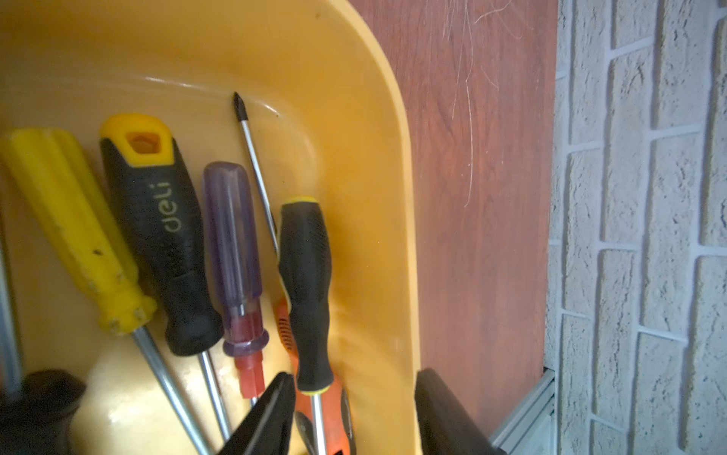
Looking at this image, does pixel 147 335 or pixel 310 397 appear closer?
pixel 147 335

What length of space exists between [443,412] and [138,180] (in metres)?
0.119

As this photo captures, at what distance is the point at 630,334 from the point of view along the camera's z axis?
37.8cm

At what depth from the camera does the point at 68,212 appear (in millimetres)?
82

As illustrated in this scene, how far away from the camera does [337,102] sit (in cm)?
11.3

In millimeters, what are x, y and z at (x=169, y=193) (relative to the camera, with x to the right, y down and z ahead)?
(-68, -13, 92)

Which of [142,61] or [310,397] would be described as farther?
[310,397]

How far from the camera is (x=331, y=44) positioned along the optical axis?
0.301 feet

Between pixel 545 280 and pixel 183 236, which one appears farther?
pixel 545 280

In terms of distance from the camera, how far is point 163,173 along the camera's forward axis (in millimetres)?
91

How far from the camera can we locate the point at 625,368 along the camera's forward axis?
0.385 m

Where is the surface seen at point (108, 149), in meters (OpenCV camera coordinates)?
(-0.084, -0.026, 0.085)

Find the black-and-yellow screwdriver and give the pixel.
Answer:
(306, 275)

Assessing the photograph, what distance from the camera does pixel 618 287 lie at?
0.385 m

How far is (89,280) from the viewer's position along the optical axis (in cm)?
8.6

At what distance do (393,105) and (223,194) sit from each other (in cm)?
7.8

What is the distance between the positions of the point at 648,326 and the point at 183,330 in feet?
1.836

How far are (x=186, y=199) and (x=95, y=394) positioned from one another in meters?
0.077
